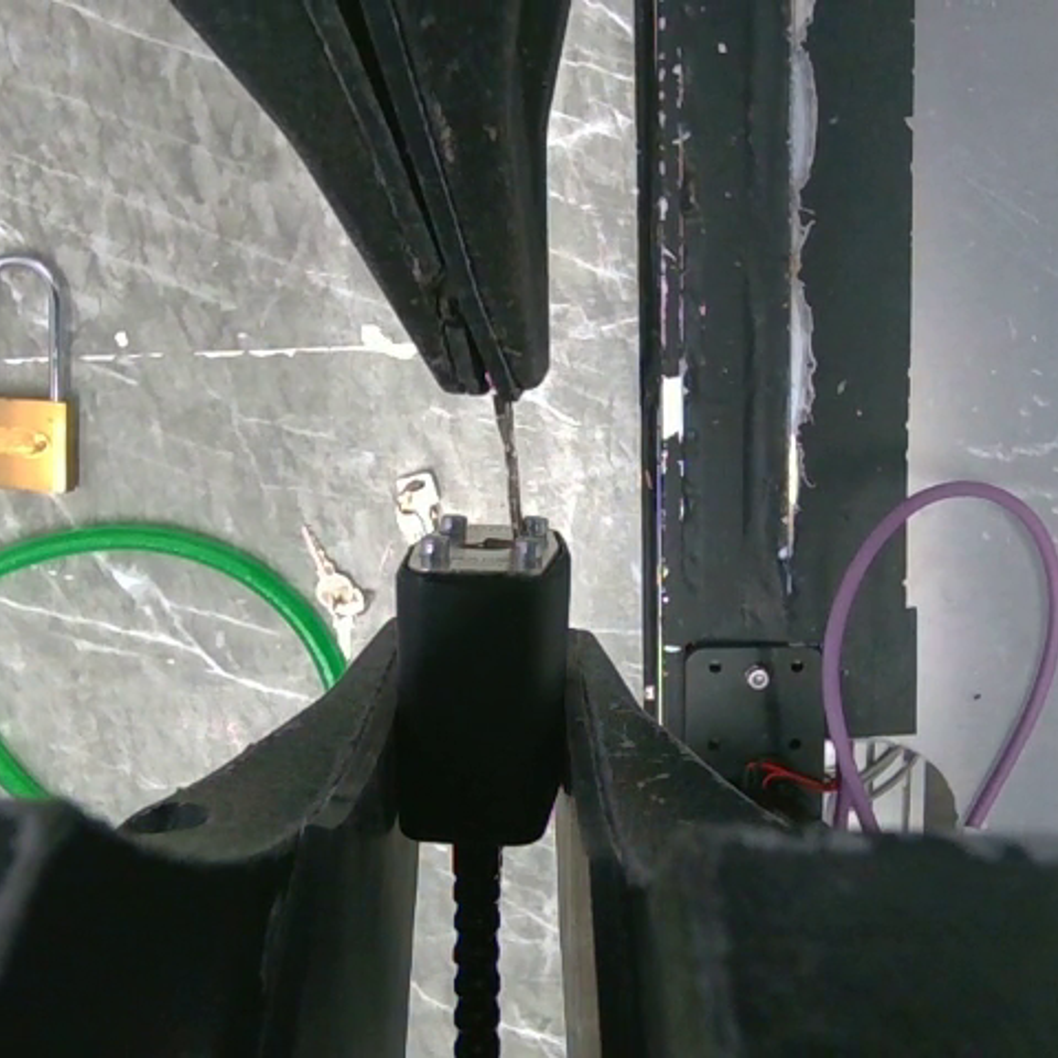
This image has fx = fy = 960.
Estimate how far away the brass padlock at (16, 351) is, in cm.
47.2
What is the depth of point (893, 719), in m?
0.475
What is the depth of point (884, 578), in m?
0.465
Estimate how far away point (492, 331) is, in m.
0.101
